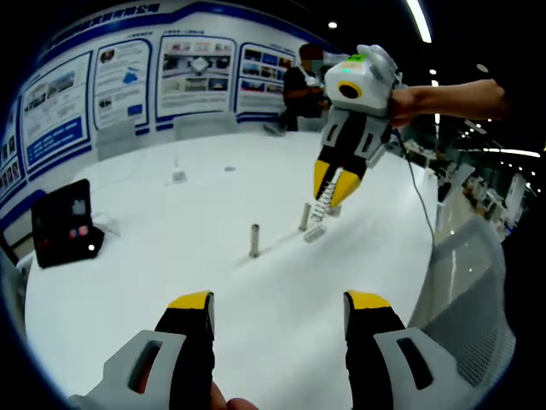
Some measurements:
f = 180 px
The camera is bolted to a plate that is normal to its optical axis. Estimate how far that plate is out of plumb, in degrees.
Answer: approximately 32°
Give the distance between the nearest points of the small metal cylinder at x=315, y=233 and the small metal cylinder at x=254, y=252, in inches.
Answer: approximately 3.8 inches
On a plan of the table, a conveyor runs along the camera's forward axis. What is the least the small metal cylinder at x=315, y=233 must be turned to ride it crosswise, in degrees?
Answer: approximately 41°
